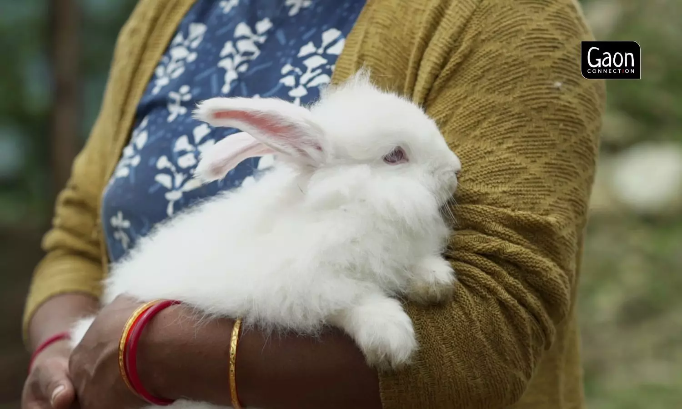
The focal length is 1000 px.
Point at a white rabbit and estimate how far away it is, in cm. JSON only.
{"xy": [309, 220], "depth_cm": 72.2}
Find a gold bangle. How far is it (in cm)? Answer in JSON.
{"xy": [125, 339], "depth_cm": 71.1}
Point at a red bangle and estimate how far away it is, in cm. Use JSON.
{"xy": [47, 344], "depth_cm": 86.9}
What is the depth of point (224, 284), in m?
0.710
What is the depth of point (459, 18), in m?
0.738
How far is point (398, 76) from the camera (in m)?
0.778
